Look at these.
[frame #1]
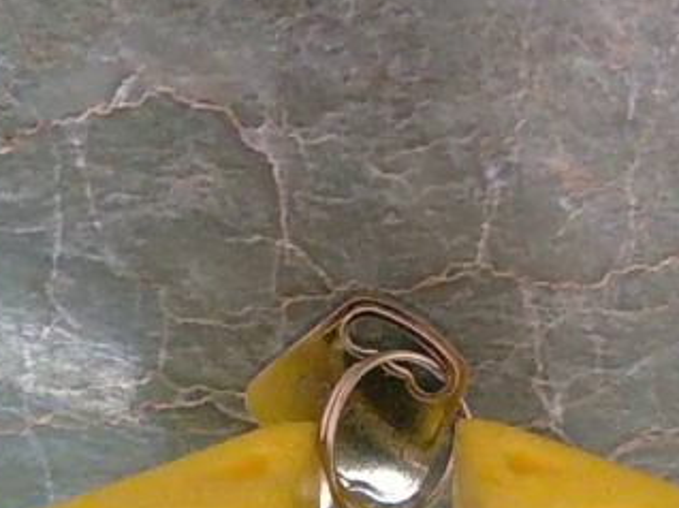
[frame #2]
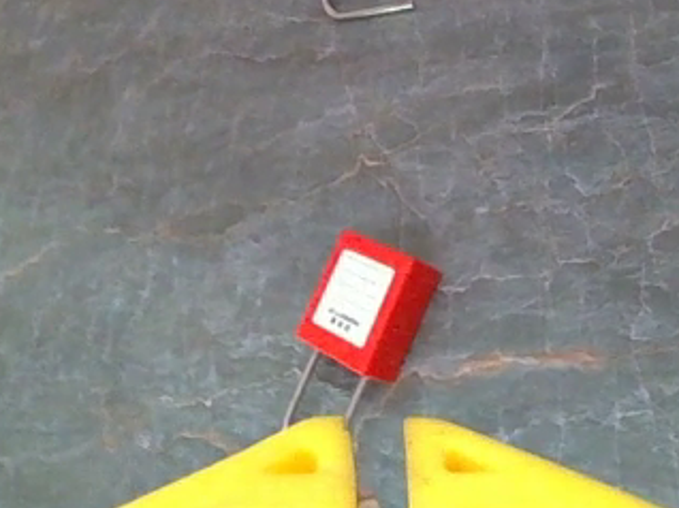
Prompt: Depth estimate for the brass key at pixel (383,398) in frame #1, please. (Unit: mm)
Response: 103

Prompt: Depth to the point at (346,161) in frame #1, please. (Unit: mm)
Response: 95

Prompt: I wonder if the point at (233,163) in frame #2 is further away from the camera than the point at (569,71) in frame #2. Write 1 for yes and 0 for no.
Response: 1

